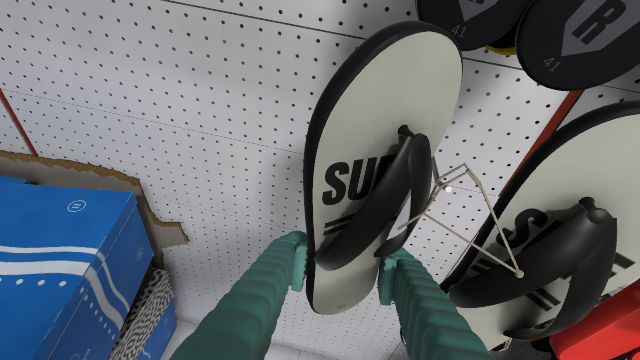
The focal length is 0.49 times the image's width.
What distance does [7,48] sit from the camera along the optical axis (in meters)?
0.518

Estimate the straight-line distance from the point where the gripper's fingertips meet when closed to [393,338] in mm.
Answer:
728

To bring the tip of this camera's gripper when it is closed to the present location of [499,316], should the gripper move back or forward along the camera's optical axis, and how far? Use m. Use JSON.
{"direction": "back", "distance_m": 0.049}

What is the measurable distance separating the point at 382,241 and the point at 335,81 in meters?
0.144

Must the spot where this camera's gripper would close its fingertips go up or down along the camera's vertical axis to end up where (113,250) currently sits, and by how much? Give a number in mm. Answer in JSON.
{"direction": "down", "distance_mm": 44}

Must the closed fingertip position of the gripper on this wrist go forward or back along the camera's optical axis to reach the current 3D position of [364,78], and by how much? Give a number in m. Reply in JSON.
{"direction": "back", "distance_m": 0.128}

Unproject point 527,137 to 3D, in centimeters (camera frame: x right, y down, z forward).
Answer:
(30.2, -6.2, 46.9)

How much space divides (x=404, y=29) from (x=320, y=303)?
22.8 cm

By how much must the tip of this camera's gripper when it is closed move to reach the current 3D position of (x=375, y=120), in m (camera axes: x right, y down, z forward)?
(0.010, -0.112, -0.109)

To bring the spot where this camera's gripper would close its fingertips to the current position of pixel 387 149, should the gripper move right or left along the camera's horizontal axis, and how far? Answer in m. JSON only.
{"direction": "right", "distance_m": 0.021}

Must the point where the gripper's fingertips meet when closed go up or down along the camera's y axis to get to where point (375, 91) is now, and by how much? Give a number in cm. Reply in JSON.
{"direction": "up", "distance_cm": 12.5}

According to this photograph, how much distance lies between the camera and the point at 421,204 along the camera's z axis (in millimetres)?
200

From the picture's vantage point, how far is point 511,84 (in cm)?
41.2

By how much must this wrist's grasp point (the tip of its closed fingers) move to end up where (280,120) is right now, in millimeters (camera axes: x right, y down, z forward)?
(-84, -172, 218)

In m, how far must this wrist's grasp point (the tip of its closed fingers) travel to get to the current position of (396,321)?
0.641

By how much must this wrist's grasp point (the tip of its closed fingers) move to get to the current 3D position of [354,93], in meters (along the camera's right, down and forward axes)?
(-0.003, -0.123, -0.125)

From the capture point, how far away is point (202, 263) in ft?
2.719

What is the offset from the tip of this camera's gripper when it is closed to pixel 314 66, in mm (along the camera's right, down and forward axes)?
(-29, -234, 152)

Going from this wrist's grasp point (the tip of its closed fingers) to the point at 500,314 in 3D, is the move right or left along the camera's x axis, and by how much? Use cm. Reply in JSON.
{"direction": "right", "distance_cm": 11.5}

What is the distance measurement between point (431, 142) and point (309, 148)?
3.29 inches
